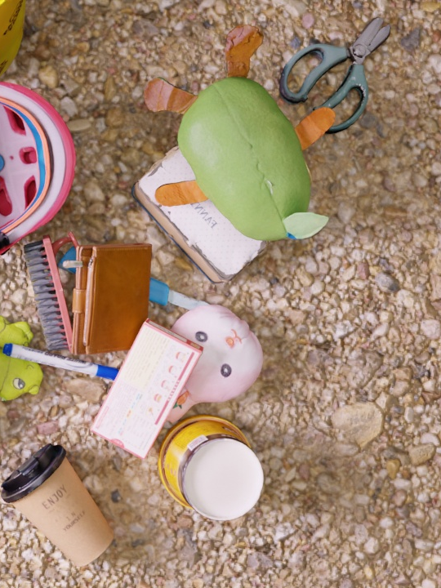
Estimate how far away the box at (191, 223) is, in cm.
92.4
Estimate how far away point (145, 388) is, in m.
0.888
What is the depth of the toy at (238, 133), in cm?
85.9
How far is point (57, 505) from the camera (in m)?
0.846
